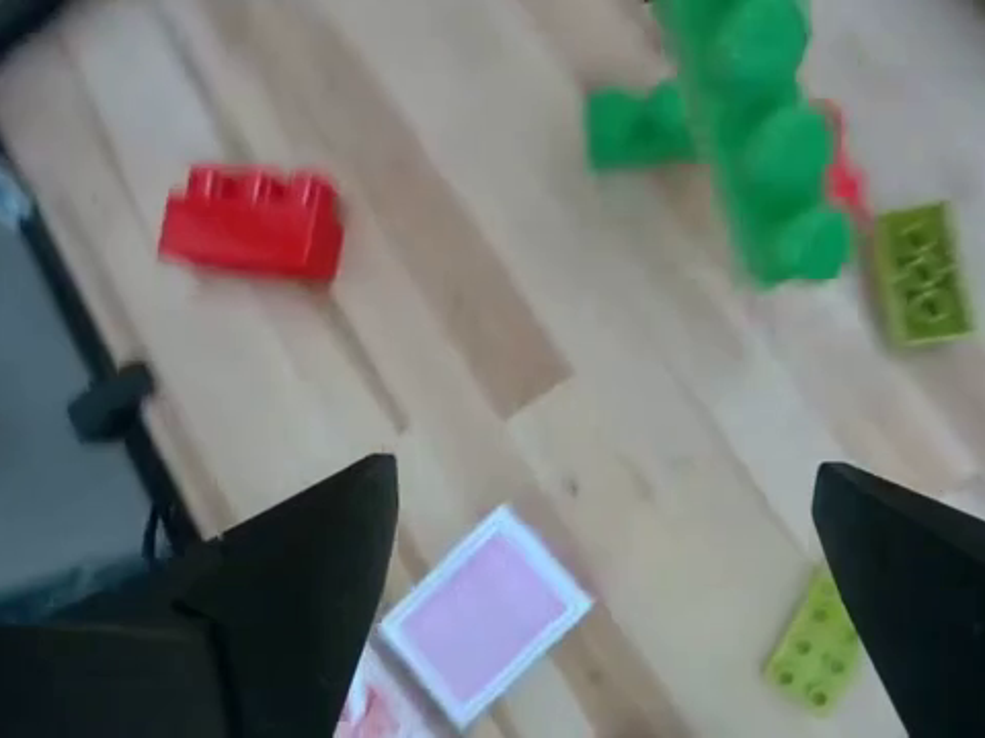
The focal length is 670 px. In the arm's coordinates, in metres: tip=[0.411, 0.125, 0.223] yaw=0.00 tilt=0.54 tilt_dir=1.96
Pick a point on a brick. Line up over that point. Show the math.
Brick: pixel (752, 142)
Going straight down, the gripper lands at: (673, 471)
Offset right in the picture ≈ 0.032 m
Offset up in the picture ≈ 0.099 m
Picture right, in the arm's axes = (cos(yaw), sin(yaw)) = (cos(0.00), sin(0.00)) = (1.000, 0.000)
Picture up, in the arm's axes = (-sin(yaw), cos(yaw)) = (0.000, 1.000)
Move = offset right · picture right + offset up · picture up = 0.032 · (1.000, 0.000) + 0.099 · (0.000, 1.000) = (0.032, 0.099) m
New position = tip + move = (0.411, 0.125) + (0.032, 0.099) = (0.443, 0.224) m
Distance to move = √(0.032² + 0.099²) = 0.104 m
Lined up already (within 0.02 m)? 0.104 ≥ 0.02, so no
